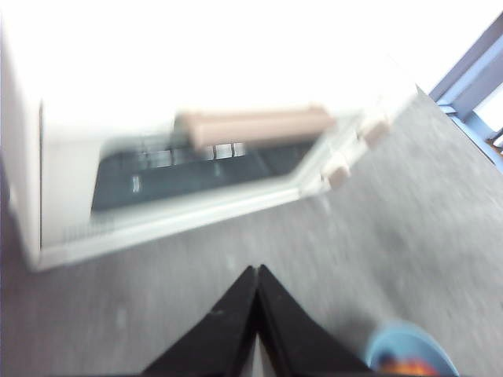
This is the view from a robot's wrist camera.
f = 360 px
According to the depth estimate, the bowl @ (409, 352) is 39.1 cm from the camera.
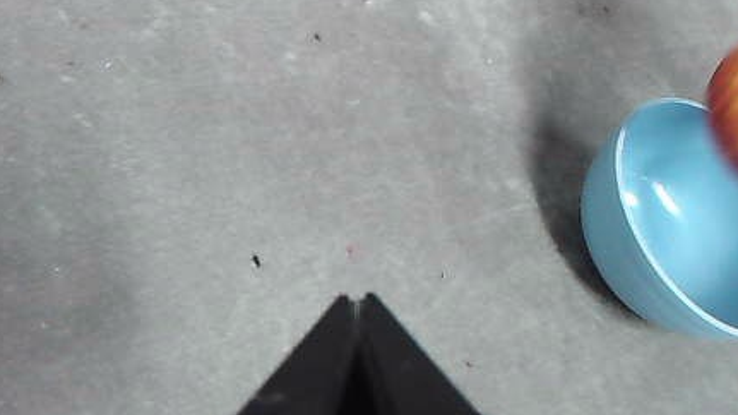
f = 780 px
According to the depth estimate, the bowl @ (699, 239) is 42.6 cm from the camera.
